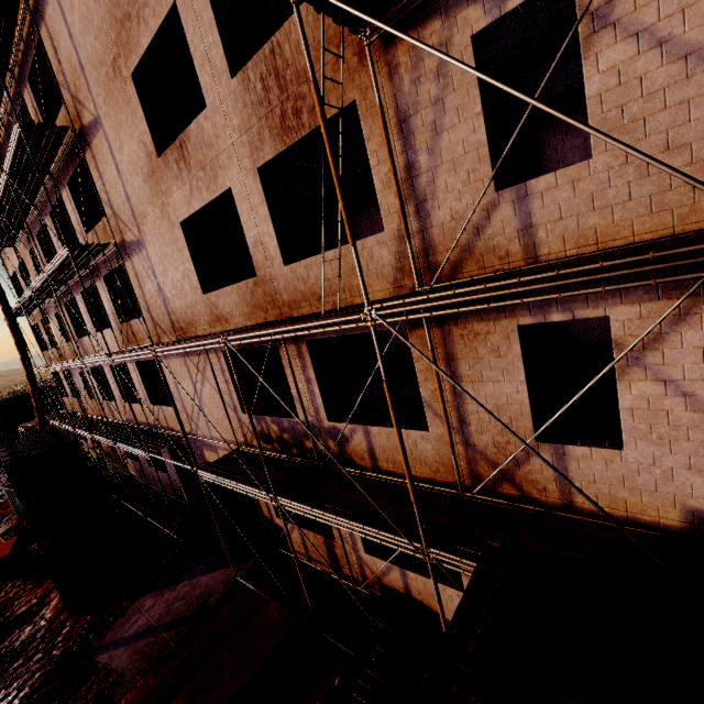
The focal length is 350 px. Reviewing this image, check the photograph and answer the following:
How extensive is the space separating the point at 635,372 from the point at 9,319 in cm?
2845

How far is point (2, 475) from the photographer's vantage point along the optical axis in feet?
102

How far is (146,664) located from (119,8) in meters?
17.6

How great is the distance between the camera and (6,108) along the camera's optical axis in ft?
52.6

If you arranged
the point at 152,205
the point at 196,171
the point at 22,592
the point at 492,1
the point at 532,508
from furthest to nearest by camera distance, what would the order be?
the point at 22,592 > the point at 152,205 > the point at 196,171 > the point at 532,508 > the point at 492,1

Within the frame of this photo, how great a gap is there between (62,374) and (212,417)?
2225cm

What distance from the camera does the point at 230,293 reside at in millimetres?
9969

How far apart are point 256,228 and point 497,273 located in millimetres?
5809

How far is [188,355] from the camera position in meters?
12.8

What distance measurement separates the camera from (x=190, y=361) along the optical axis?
1282 cm

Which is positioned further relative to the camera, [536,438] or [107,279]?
[107,279]

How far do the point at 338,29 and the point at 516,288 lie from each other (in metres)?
5.45

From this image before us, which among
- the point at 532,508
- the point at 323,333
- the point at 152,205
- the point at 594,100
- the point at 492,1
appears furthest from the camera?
the point at 152,205

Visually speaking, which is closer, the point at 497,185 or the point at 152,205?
the point at 497,185

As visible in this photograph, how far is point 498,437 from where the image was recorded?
20.5 ft

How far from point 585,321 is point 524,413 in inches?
316

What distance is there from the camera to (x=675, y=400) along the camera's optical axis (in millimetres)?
4547

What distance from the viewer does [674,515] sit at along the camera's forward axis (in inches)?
195

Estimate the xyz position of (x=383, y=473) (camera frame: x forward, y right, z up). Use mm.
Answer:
(8352, 744, -2884)

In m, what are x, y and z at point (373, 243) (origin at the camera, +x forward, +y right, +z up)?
(6.61, 0.40, 2.03)

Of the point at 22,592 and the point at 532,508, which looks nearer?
the point at 532,508

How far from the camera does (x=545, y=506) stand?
609 centimetres

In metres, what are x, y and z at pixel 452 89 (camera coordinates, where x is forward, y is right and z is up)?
(5.03, 1.44, 3.75)
